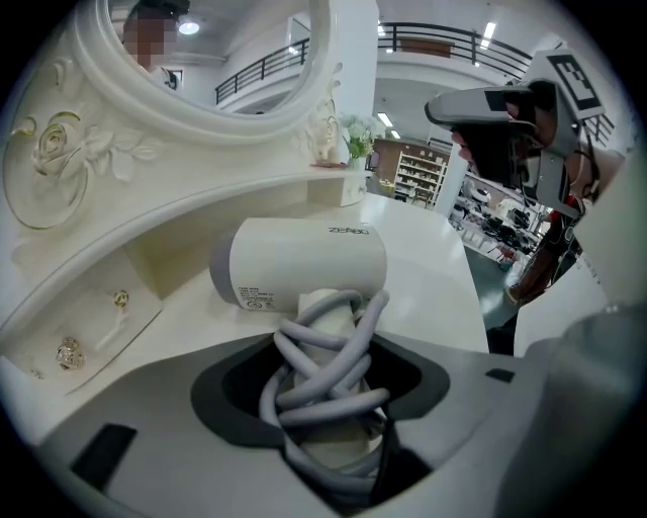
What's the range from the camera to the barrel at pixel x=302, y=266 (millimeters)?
Approximately 90 millimeters.

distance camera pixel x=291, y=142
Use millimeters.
Approximately 286 millimeters.

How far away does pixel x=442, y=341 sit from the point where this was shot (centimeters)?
Approximately 10.4 centimeters.

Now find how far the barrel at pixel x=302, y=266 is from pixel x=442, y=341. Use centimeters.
Approximately 13.6 centimeters.

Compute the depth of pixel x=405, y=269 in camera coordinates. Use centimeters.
Approximately 18.7 centimeters.

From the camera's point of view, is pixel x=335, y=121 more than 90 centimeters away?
Nope.

